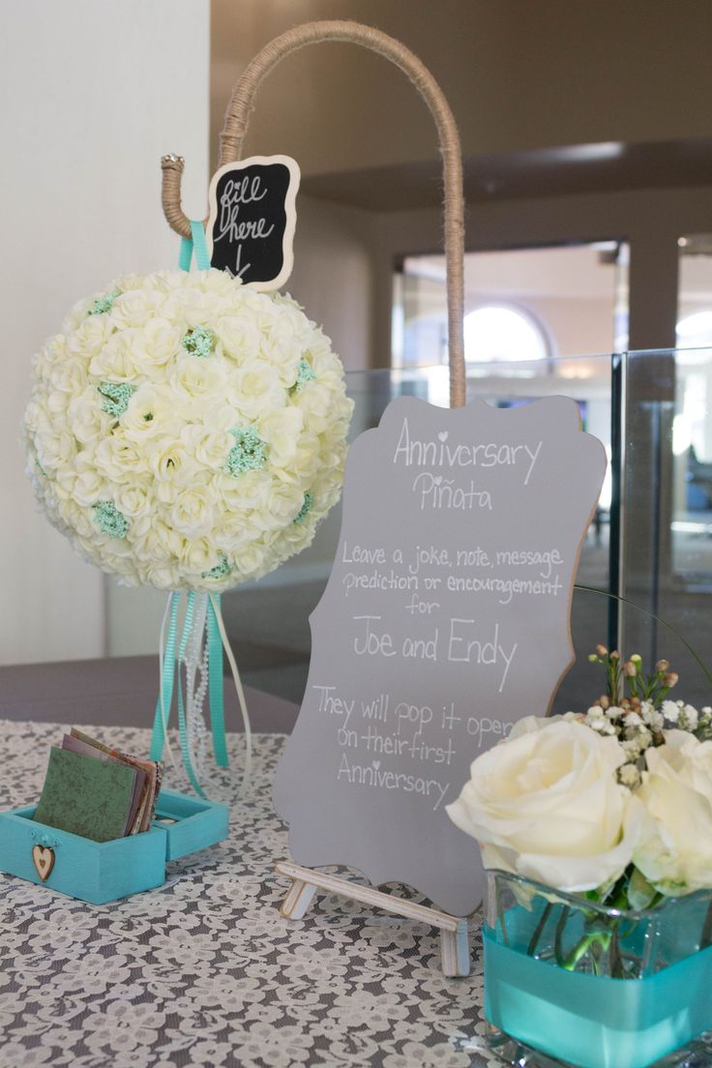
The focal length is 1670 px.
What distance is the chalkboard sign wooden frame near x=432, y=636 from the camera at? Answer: ~1.18 meters.
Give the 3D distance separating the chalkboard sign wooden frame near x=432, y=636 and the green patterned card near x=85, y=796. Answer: ~0.29 meters.
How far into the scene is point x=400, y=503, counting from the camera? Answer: ~1.22 meters.
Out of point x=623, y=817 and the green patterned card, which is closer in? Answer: Point x=623, y=817.
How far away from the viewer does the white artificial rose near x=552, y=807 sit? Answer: ~0.93 meters.
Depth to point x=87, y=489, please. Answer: ~1.25 meters.
